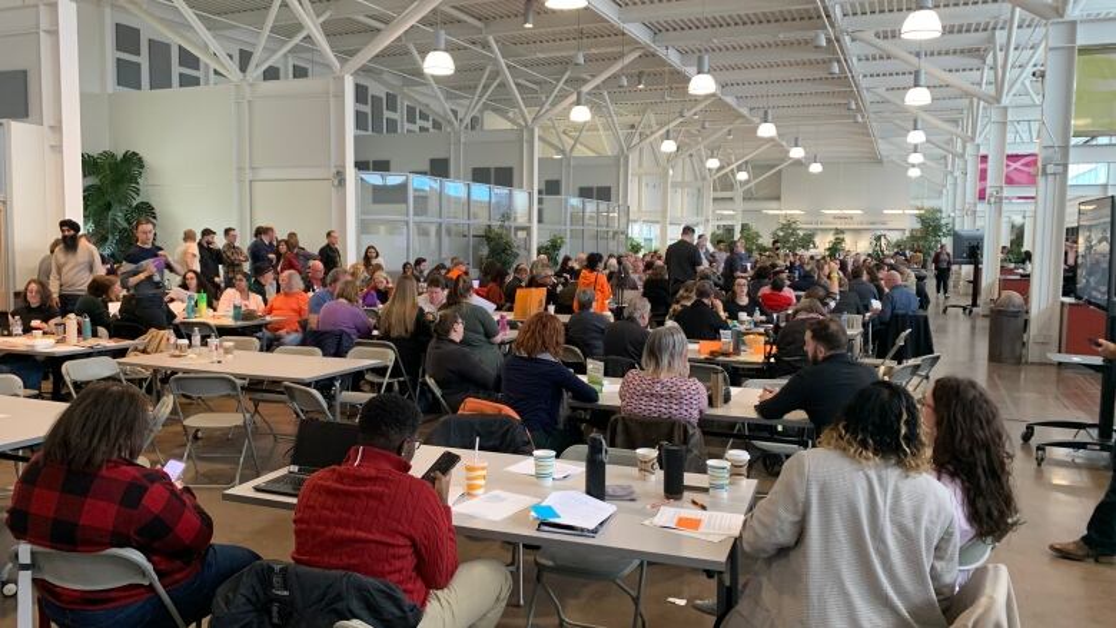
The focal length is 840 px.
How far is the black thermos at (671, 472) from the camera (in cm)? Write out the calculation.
Edge pixels: (673, 444), (675, 500)
Physical size parallel to the image plane ≈ 19.3 cm
Apparent size = √((675 − 673)² + (500 − 444)²) = 56 px
Distance = focal length × physical size / apparent size = 840 × 19.3 / 56 = 289.5 cm
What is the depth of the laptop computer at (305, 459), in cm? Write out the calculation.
Edge pixels: (254, 489), (355, 425)
Physical size parallel to the image plane ≈ 43.2 cm
Apparent size = √((355 − 254)² + (489 − 425)²) = 120 px
Distance = focal length × physical size / apparent size = 840 × 43.2 / 120 = 302.4 cm
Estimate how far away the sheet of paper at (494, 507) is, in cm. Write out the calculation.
Edge pixels: (452, 505), (532, 505)
Physical size parallel to the image plane ≈ 26.8 cm
Apparent size = 532 − 452 = 80 px
Distance = focal length × physical size / apparent size = 840 × 26.8 / 80 = 281.4 cm
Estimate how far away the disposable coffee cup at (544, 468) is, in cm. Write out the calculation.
Edge pixels: (544, 449), (544, 482)
Physical size parallel to the image plane ≈ 12.4 cm
Apparent size = 482 − 449 = 33 px
Distance = focal length × physical size / apparent size = 840 × 12.4 / 33 = 315.6 cm
